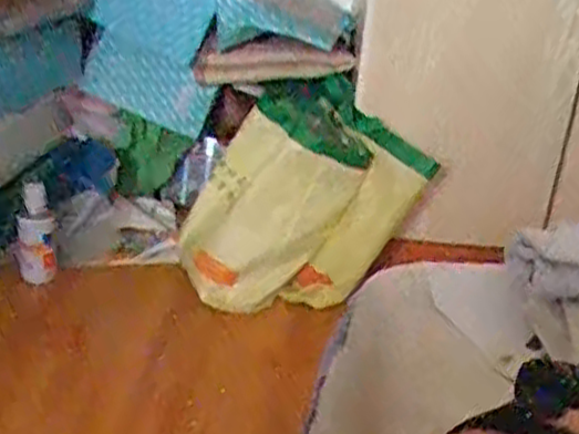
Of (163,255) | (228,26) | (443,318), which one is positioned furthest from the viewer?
(163,255)

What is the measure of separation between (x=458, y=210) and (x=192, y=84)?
0.512 meters

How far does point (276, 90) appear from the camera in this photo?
1.415 metres

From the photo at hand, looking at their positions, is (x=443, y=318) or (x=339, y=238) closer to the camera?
(x=443, y=318)

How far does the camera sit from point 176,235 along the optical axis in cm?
145.2

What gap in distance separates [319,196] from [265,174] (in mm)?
93

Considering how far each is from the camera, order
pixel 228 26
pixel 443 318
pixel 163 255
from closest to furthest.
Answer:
pixel 443 318 → pixel 228 26 → pixel 163 255

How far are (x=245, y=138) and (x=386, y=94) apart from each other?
25.3 cm

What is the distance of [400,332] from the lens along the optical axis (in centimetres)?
80.5

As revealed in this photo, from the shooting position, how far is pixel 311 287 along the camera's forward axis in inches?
53.61

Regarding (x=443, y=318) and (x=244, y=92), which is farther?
(x=244, y=92)

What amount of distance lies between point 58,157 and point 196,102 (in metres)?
0.263

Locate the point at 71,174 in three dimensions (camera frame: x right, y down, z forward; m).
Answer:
(-0.384, -0.075, 1.444)

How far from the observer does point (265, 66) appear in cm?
139.2

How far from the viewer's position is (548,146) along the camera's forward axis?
4.626 feet

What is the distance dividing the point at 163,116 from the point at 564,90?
67.4cm

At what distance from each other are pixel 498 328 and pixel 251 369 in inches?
27.21

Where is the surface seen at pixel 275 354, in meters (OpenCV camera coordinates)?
(-0.025, 0.237, 1.420)

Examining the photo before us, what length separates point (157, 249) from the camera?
144.6 cm

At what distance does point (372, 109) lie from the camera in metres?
1.394

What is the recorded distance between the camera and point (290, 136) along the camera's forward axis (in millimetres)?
1339

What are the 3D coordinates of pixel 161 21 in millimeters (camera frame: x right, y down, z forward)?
(-199, -302, 1273)

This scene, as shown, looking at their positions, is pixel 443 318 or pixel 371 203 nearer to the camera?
pixel 443 318
